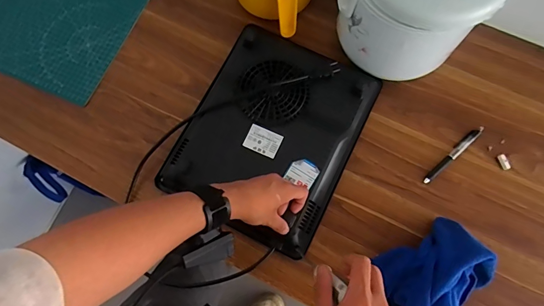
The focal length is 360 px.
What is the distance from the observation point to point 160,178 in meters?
0.595

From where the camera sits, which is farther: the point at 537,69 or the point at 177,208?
the point at 537,69

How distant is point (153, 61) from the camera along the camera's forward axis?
68.2 cm

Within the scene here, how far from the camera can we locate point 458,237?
0.534 metres

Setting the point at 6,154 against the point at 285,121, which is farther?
the point at 6,154

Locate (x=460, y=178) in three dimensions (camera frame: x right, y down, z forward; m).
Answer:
(0.321, 0.043, 0.614)

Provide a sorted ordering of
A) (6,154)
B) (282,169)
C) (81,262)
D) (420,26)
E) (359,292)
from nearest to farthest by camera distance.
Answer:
(81,262)
(359,292)
(420,26)
(282,169)
(6,154)

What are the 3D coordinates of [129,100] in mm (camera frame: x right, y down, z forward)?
(-264, -96, 665)

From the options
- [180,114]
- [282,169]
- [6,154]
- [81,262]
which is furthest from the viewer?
[6,154]

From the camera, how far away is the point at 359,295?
1.163 feet

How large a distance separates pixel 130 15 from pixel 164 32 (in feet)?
0.277

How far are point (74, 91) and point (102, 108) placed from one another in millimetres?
68

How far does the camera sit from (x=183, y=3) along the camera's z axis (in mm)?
740

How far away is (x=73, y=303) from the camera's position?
10.69 inches

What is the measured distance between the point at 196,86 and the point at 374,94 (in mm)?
324

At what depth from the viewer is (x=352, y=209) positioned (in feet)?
1.986

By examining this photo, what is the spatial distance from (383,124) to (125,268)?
0.489 metres

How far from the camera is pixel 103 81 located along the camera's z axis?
67.8 cm

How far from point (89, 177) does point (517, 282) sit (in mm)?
717

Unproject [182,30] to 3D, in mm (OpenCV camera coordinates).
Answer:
(-176, -241, 707)

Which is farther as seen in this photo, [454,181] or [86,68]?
[86,68]

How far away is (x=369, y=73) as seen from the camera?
62.9 cm

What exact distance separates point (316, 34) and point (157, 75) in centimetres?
31.9
